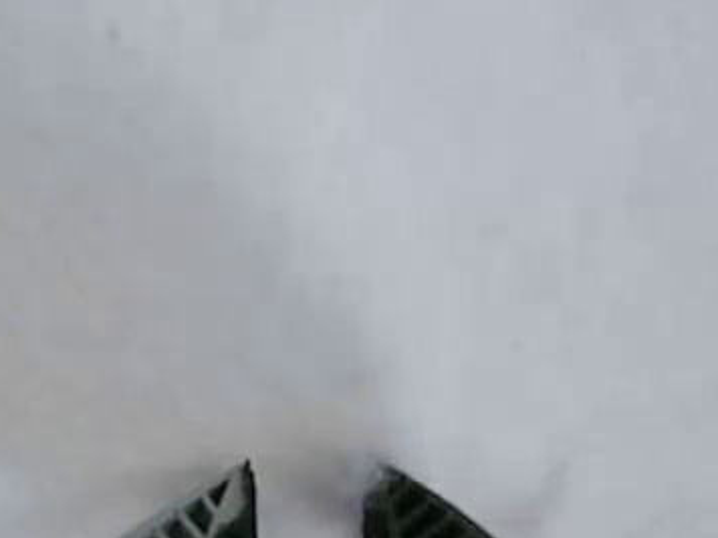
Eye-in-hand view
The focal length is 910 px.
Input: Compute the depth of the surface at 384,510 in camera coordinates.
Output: 11.4 centimetres.
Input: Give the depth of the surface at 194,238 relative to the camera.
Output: 11.3 centimetres.
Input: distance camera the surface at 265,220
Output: 11.3 centimetres.
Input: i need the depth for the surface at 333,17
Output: 10.9 centimetres.
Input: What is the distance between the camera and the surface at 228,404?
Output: 11.8 centimetres.
